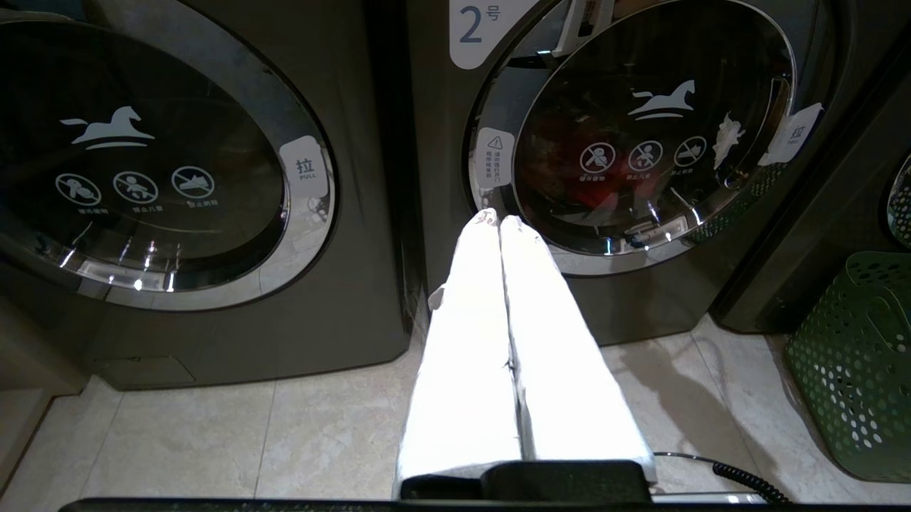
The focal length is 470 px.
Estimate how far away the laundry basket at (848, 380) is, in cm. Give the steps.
Actual size ≈ 41.8 cm
Edge pixels: (848, 258), (848, 471)
Size in the image = 471 - 258 = 213 px
Distance from the camera = focal length × actual size / size in the image = 470 × 41.8 / 213 = 92.2 cm
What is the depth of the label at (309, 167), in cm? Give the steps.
Actual size ≈ 5.7 cm
Edge pixels: (286, 174), (324, 163)
Size in the image = √((324 - 286)² + (174 - 163)²) = 40 px
Distance from the camera = focal length × actual size / size in the image = 470 × 5.7 / 40 = 67.0 cm
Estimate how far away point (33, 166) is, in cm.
60.9
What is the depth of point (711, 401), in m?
1.031
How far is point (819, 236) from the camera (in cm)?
88.7
